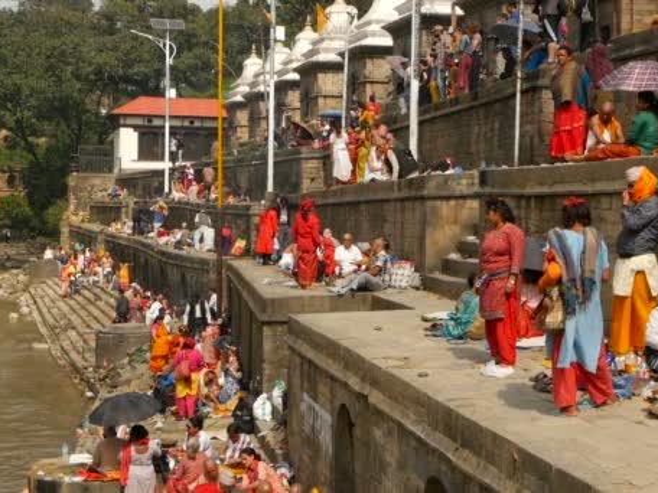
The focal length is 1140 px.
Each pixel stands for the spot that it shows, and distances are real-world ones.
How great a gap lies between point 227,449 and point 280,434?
2.87 feet

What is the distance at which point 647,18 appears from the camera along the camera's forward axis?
16.1 metres

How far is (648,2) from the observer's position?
16092 millimetres

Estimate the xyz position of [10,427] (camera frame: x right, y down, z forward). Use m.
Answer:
(-6.21, 3.54, 22.34)

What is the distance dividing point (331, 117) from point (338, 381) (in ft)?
75.4

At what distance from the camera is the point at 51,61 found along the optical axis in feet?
213

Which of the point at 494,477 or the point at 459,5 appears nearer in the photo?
the point at 494,477

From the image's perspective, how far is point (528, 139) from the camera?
17303 mm

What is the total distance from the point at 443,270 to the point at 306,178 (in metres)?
14.5

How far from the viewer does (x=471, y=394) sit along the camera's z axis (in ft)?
27.3

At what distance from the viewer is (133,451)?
11.7 meters

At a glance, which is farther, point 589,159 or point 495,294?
point 589,159

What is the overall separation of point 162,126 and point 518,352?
178 feet

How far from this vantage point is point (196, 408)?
16.3 meters

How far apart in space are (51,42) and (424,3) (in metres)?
40.5

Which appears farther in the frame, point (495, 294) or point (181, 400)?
point (181, 400)

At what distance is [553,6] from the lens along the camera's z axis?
53.3ft

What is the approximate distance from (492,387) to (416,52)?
12763 millimetres

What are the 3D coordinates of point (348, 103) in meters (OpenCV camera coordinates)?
(0.61, -4.48, 35.40)

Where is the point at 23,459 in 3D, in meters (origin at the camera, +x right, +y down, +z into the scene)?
(-5.24, 3.66, 19.66)

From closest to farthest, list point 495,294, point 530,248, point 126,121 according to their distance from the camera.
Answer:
point 495,294
point 530,248
point 126,121

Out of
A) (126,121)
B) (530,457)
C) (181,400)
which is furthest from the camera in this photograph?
(126,121)

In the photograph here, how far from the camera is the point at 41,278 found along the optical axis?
162ft
